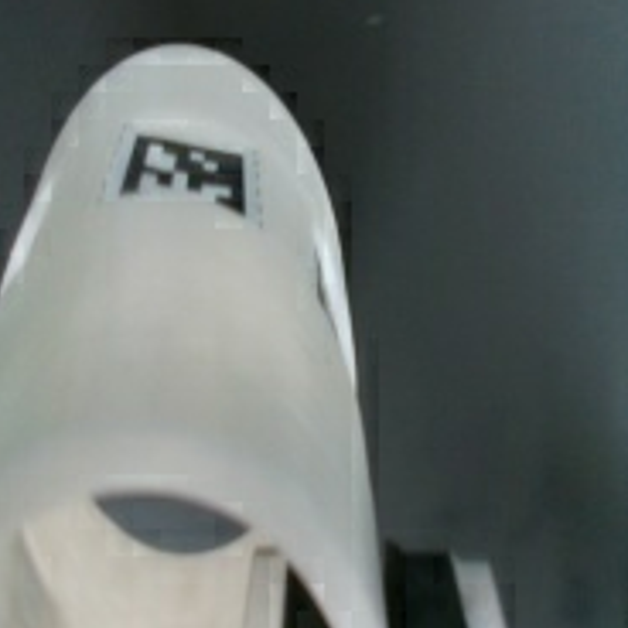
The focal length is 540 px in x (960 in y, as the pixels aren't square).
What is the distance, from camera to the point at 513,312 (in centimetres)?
19.1

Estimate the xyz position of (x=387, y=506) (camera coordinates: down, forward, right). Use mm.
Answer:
(41, 203, 28)

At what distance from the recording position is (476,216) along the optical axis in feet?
0.61

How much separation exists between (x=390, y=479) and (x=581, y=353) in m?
0.07

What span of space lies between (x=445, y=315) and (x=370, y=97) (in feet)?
0.17

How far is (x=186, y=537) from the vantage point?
20.2cm

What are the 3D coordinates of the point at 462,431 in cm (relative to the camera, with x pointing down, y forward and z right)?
(2.5, 19.9, 5.5)

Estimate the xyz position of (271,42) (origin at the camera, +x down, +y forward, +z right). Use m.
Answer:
(-0.049, 0.173, -0.014)

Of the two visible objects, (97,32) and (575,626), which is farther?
(575,626)

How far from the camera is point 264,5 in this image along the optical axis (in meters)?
0.17

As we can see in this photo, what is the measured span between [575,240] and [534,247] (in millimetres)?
14

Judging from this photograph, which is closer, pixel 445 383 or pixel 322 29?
pixel 322 29

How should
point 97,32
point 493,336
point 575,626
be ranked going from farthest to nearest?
point 575,626
point 493,336
point 97,32

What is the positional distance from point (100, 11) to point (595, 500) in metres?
0.20

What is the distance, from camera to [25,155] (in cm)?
17.8

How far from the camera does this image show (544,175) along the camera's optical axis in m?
0.18

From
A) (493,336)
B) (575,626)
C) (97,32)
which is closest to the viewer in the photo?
(97,32)

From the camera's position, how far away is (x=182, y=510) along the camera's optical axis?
0.659ft

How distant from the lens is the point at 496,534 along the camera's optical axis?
0.677ft

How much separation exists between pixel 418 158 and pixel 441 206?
0.042 ft

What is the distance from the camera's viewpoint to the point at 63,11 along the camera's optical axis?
0.17m
